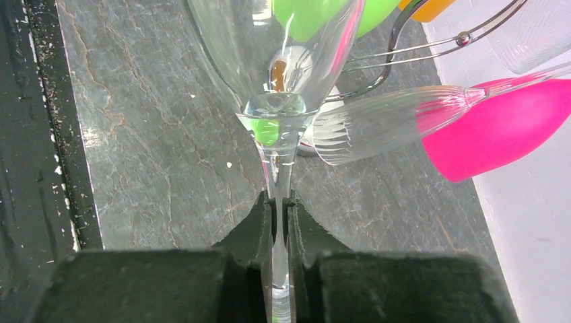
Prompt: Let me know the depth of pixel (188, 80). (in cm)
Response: Approximately 36.9 cm.

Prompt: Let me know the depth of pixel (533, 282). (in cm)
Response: Approximately 60.6 cm.

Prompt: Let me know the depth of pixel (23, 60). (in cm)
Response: Approximately 28.7 cm.

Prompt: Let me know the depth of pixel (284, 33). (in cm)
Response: Approximately 9.9 cm.

